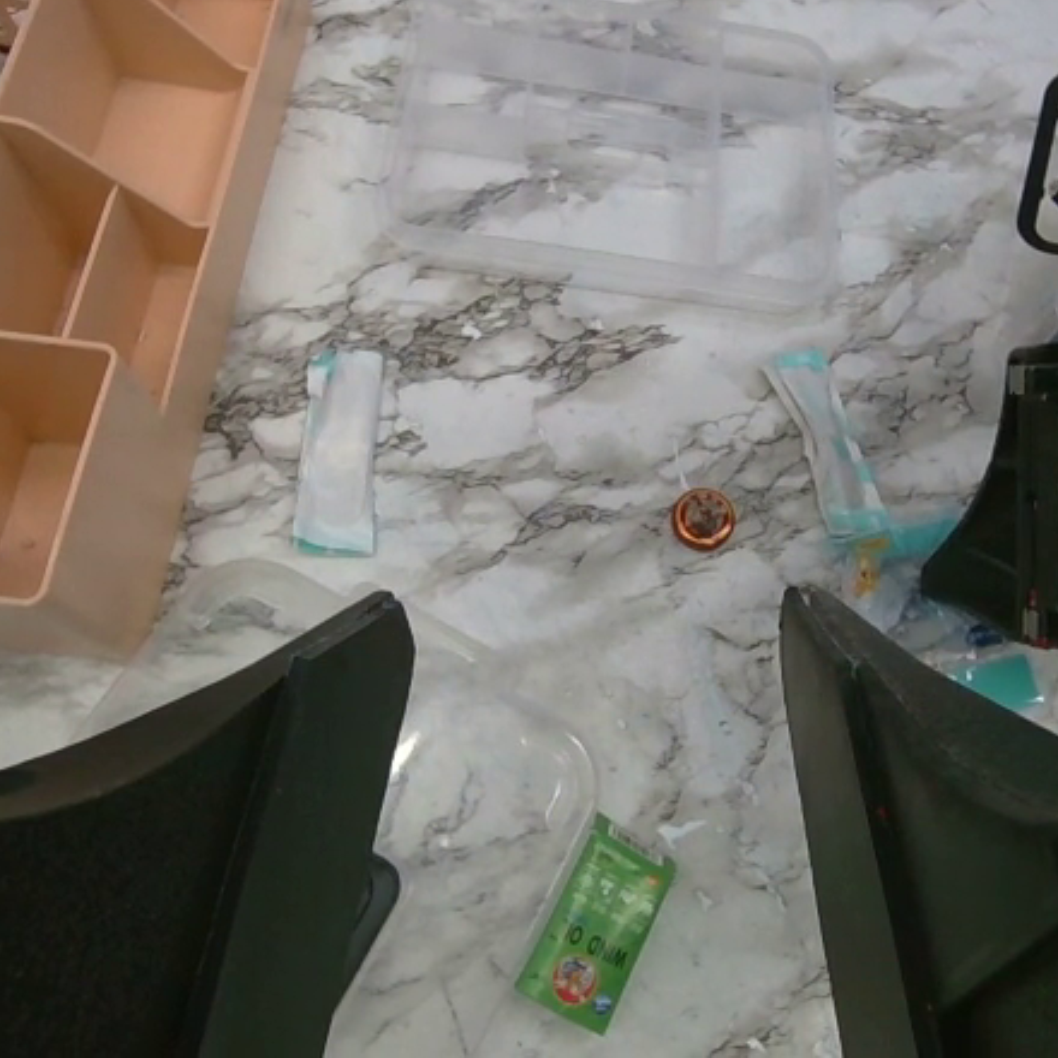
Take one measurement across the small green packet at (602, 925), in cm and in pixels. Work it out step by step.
Real size ≈ 3.2 cm
Opposite edges: (556, 904), (643, 945)
Apparent size = √((643 - 556)² + (945 - 904)²) = 96 px
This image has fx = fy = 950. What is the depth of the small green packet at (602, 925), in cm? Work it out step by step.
Distance = focal length × real size / apparent size = 950 × 3.2 / 96 = 31.7 cm
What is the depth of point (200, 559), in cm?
35.9
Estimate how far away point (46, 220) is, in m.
0.353
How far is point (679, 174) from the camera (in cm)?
45.8
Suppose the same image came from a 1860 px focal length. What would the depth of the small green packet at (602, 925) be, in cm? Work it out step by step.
Distance = focal length × real size / apparent size = 1860 × 3.2 / 96 = 62.0 cm
